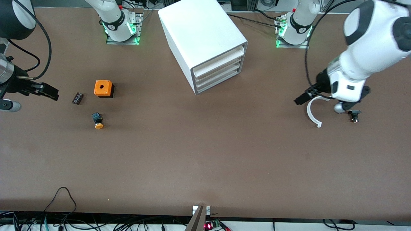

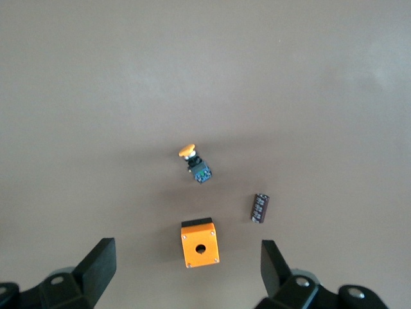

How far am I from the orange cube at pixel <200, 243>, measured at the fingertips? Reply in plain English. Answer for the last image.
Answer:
378 millimeters, roughly.
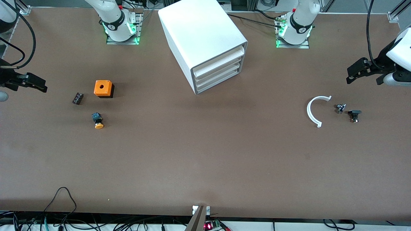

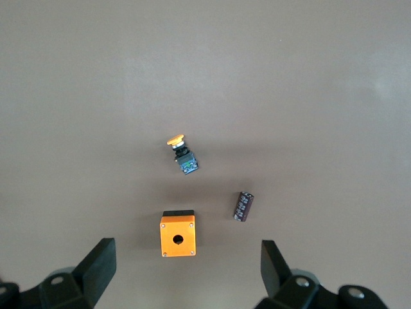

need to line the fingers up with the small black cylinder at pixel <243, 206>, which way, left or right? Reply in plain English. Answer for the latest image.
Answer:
The answer is right.
